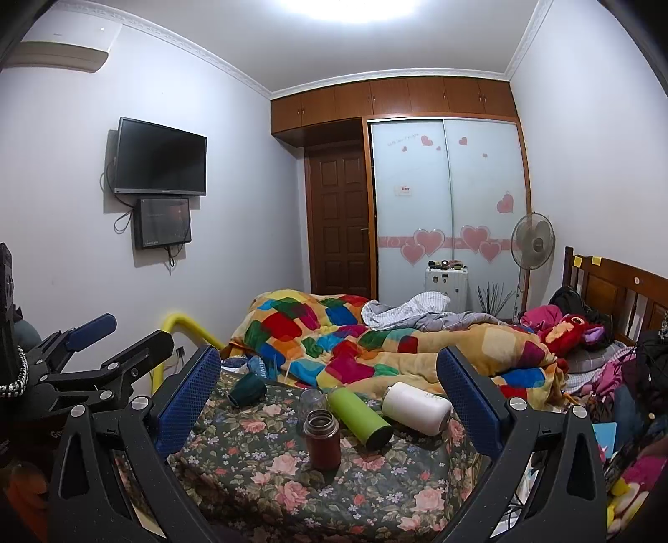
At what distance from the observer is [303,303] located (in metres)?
1.28

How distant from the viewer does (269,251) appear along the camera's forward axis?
2599 mm

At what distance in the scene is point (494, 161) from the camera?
1.81 metres

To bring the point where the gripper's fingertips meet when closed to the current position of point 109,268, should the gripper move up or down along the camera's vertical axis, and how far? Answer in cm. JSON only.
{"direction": "up", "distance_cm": 7.7}

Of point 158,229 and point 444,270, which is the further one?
point 444,270

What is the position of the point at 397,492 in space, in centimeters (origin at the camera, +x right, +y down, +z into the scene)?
(12.1, 36.5, 31.0)

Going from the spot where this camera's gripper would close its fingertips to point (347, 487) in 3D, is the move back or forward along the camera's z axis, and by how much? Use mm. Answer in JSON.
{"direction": "forward", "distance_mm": 207}

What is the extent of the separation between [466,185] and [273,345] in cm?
207.3

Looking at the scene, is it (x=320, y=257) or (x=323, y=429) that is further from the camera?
(x=320, y=257)

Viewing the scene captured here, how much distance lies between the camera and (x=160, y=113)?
116.6 centimetres

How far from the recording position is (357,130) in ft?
8.21

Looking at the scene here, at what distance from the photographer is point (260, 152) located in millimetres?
2334

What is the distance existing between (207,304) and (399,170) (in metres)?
1.99

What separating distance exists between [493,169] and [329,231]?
2017 millimetres

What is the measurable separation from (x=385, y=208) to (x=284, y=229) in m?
1.18

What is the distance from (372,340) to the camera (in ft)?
3.42

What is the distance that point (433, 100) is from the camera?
185.9 cm

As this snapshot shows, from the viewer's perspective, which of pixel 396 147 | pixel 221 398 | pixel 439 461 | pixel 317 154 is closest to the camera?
pixel 439 461

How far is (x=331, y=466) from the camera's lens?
376mm

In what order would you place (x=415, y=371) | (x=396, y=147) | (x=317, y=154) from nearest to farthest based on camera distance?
1. (x=415, y=371)
2. (x=396, y=147)
3. (x=317, y=154)

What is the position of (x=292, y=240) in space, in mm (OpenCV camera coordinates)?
(-396, -428, 3071)

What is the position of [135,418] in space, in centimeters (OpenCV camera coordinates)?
(-7.2, 5.4, 6.7)

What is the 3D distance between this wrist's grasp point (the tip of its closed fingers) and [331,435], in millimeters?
316

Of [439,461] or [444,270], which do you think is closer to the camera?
[439,461]

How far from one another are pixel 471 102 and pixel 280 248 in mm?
2531

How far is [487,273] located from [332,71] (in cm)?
242.8

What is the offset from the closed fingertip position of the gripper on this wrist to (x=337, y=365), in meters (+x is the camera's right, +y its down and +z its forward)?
(0.039, 0.268, 0.723)
